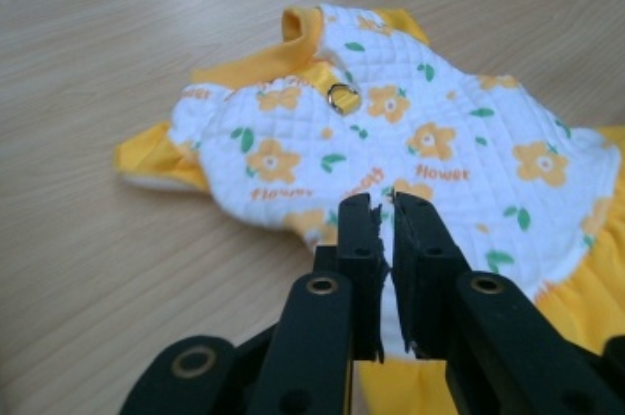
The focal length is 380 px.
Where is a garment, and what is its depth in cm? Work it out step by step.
Pixel: (441, 134)
Opposite edges: (198, 70), (614, 224)
Apparent span = √((614 − 198)² + (224 − 70)²) = 444 px
Actual span ≈ 25.4 cm
Depth = focal length × actual span / apparent span = 380 × 25.4 / 444 = 21.7 cm
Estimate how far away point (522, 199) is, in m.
0.19
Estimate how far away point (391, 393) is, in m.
0.15
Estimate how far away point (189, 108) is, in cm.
22.3
